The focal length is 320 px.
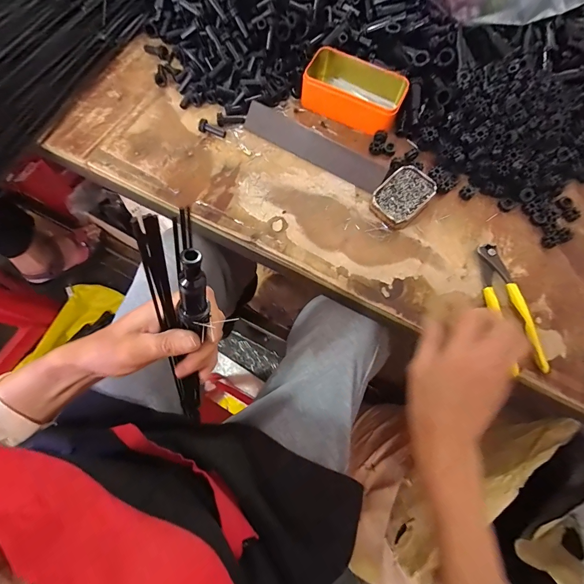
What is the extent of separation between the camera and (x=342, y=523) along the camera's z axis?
40.3cm

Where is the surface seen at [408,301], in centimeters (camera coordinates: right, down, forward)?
(14.5, 1.2, 40.5)

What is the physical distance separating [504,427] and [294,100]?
60.5 centimetres

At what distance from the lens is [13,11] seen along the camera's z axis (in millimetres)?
444

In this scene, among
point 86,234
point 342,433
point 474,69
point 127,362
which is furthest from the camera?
point 86,234

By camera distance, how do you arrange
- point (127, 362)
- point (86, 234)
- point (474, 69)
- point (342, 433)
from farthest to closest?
point (86, 234) → point (474, 69) → point (342, 433) → point (127, 362)

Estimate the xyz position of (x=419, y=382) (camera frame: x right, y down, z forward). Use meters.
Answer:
(0.125, 0.089, 0.319)

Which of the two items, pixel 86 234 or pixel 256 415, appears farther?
pixel 86 234

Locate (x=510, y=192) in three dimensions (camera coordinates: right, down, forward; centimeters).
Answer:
(29.9, -13.7, 44.4)

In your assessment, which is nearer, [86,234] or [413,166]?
[413,166]

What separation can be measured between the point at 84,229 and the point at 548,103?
1120 millimetres

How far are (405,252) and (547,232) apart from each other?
0.196 meters

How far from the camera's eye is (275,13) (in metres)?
0.468

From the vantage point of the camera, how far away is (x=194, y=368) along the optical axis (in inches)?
11.23

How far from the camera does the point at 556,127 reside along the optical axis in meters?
0.442

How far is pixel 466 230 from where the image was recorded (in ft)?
1.457

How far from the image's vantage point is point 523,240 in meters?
0.440

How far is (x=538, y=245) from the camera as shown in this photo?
43.8cm

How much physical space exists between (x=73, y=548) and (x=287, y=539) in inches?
10.97

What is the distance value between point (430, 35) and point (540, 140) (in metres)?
0.220

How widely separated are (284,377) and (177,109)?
42.7 centimetres

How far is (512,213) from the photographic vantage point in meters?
0.452
